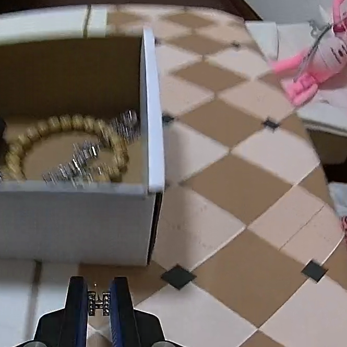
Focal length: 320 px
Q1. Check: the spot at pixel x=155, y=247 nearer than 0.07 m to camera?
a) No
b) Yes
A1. a

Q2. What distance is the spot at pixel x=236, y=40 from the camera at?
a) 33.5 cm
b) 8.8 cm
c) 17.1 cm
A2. a

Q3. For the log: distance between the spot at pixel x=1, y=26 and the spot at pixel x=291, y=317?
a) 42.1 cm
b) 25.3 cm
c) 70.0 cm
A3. a

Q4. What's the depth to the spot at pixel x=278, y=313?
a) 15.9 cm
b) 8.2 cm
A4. a

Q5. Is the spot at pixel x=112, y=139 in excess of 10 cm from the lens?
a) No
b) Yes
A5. b

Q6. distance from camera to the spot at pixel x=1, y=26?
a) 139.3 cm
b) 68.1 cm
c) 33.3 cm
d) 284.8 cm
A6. c

